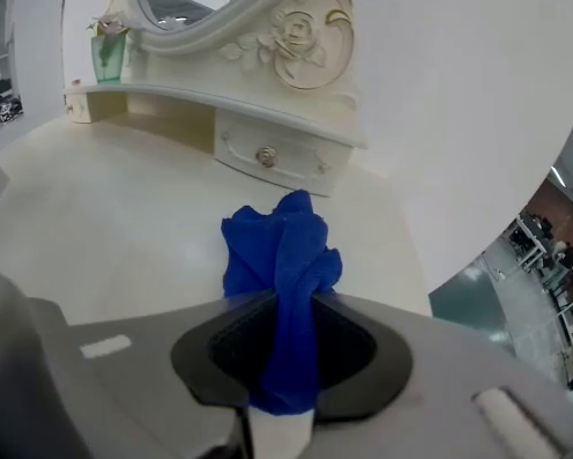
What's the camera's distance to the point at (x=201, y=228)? 161 mm.
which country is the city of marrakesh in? morocco
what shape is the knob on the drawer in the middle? the knob is round.
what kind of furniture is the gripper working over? it's a cream-white dressing table with carved decoration.
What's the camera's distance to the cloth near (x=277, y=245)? About 116 mm.
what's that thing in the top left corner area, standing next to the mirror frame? it's a greenish vase with flowers in it.
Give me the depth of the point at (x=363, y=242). Its depth is about 188 mm.
